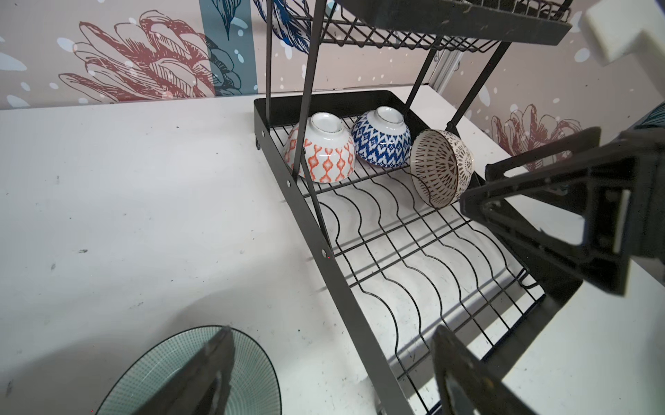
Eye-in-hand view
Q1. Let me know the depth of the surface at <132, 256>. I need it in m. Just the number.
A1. 0.252

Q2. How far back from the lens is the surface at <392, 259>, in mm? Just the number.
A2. 311

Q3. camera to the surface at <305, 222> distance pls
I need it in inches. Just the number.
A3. 10.6

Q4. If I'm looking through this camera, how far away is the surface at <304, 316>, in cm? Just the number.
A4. 25.3

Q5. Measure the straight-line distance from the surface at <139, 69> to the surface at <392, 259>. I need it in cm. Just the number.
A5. 51.1

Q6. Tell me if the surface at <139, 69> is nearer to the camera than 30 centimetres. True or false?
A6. False

